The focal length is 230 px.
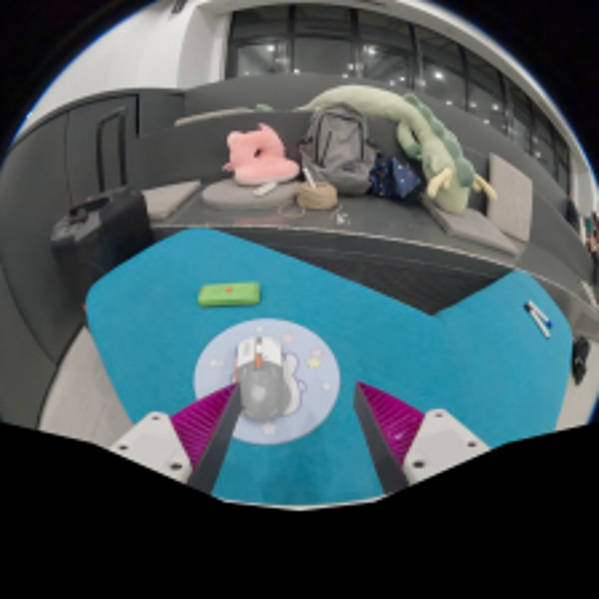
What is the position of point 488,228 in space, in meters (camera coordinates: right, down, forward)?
(0.904, -0.336, 0.804)

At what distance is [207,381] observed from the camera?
286 millimetres

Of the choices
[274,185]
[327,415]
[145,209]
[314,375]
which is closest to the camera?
[327,415]

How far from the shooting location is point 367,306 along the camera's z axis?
42.4 centimetres

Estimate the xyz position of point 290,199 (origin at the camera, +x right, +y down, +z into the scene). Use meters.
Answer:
(-0.037, -0.381, 0.841)

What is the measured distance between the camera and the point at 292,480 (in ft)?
0.65

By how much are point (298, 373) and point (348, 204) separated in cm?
77.8

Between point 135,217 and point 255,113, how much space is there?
0.79 metres

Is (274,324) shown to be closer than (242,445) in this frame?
No

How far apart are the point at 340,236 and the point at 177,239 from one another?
1.595 feet

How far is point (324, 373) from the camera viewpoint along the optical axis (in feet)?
1.01

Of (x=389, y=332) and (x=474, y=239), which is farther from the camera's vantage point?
(x=474, y=239)

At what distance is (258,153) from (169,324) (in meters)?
0.96

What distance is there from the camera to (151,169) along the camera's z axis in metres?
1.04

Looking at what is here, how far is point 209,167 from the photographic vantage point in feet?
3.46

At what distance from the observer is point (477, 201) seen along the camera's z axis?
0.98 meters

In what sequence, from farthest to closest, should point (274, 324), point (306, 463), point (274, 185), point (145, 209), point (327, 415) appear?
point (274, 185)
point (145, 209)
point (274, 324)
point (327, 415)
point (306, 463)

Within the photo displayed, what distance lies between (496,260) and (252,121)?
125.6cm

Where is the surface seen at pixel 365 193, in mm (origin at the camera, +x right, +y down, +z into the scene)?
(313, -504, 1017)

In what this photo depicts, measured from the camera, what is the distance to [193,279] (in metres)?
0.46

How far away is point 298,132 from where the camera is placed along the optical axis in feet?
3.06

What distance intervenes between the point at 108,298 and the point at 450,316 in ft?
2.48

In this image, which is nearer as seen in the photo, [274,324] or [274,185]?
[274,324]
